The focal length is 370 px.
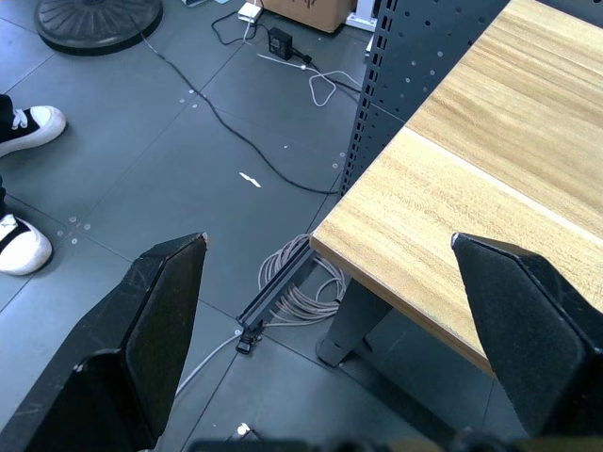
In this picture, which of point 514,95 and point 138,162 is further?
point 138,162

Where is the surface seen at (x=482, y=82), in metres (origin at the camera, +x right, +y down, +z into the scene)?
(0.147, -0.118, 0.298)

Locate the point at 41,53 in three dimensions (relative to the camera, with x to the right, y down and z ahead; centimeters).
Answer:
(-84.5, -57.0, 119.3)

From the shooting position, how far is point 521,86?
295 millimetres

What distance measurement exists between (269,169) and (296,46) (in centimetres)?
52.4

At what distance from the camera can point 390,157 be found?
26.9cm

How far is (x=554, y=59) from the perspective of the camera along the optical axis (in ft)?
1.025

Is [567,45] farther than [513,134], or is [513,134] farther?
[567,45]

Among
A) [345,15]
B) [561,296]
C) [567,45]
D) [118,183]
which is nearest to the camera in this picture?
[561,296]

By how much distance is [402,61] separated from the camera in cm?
54.9

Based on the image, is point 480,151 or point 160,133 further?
point 160,133

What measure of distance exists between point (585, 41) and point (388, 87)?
1.018ft

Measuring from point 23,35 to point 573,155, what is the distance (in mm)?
1607

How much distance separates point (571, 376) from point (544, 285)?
16mm

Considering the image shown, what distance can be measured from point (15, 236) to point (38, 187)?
164 millimetres

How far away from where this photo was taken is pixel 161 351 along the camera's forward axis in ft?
0.236

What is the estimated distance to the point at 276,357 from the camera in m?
0.782

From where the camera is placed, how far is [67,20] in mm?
1229

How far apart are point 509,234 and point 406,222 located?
0.205 ft

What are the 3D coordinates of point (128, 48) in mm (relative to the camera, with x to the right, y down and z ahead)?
(-571, -594, 1213)

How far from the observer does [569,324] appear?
6.3cm

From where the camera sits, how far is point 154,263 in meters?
0.078

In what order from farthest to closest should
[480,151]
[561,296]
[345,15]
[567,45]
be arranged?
[345,15], [567,45], [480,151], [561,296]
